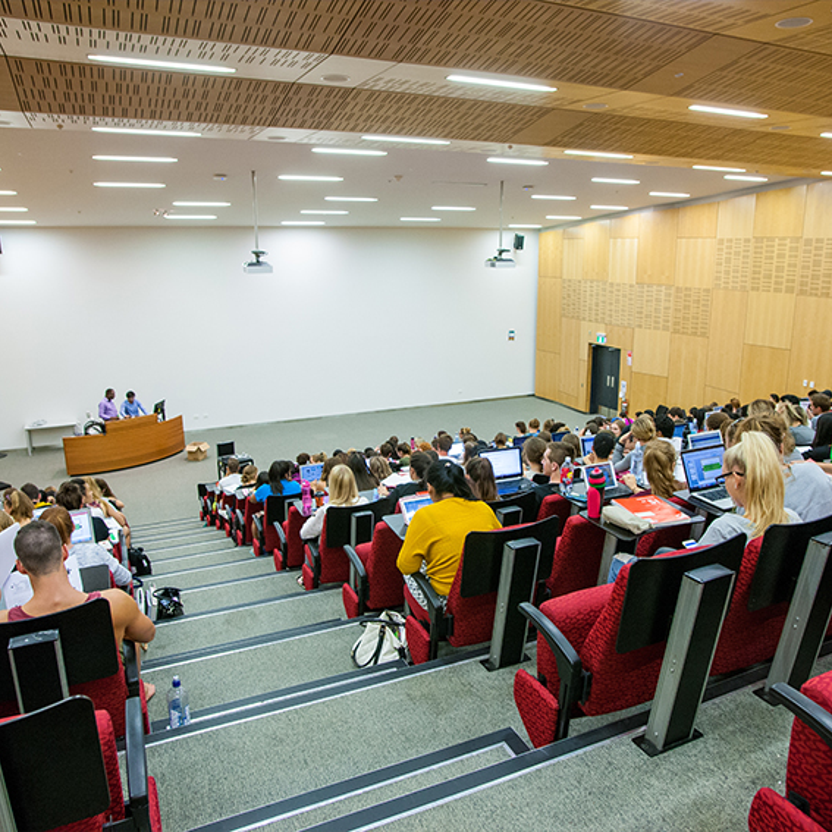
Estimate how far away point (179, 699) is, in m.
3.18
